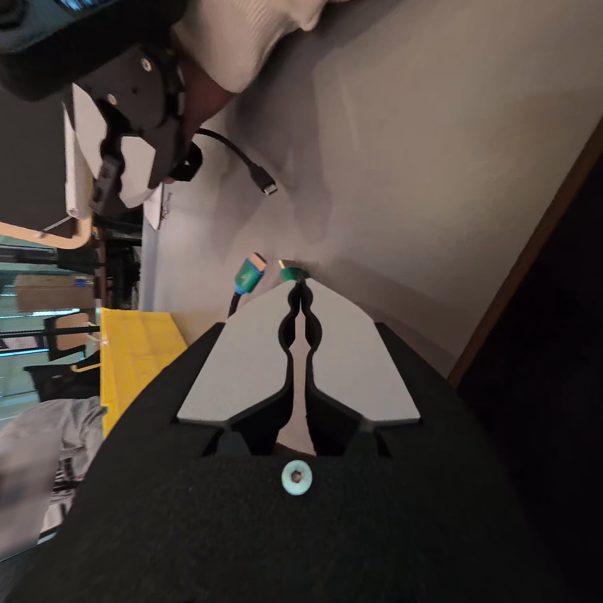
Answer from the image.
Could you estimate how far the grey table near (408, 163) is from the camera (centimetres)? approx. 12.7 centimetres
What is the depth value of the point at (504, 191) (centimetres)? approx. 9.9 centimetres
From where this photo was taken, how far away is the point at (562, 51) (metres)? approx. 0.086 metres
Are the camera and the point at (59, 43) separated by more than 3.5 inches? yes
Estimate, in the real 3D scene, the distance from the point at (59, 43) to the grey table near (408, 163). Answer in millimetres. approx. 167 millimetres
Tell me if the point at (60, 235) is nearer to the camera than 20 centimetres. no
